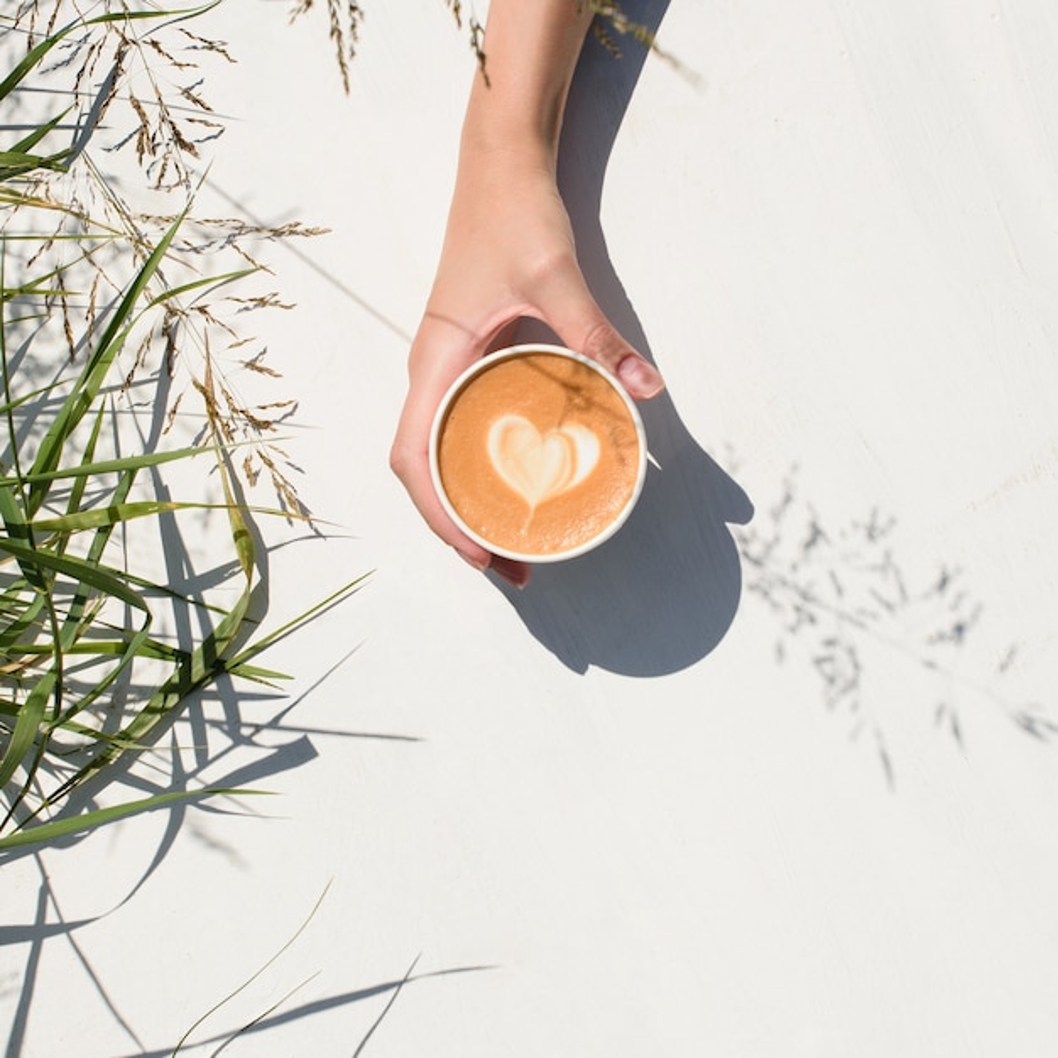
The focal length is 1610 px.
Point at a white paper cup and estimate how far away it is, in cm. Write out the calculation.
Pixel: (480, 534)
Edges: (462, 374), (612, 534)
Apparent size = √((612 − 462)² + (534 − 374)²) = 219 px
Real size ≈ 8.5 cm
Depth = focal length × real size ÷ apparent size = 1610 × 8.5 ÷ 219 = 62.5 cm
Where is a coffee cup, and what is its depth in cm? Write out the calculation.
Pixel: (538, 453)
Edges: (465, 370), (610, 536)
Apparent size = √((610 − 465)² + (536 − 370)²) = 220 px
Real size ≈ 8.5 cm
Depth = focal length × real size ÷ apparent size = 1610 × 8.5 ÷ 220 = 62.2 cm
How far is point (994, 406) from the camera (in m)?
0.686
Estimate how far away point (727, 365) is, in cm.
69.0
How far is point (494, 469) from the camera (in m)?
0.625
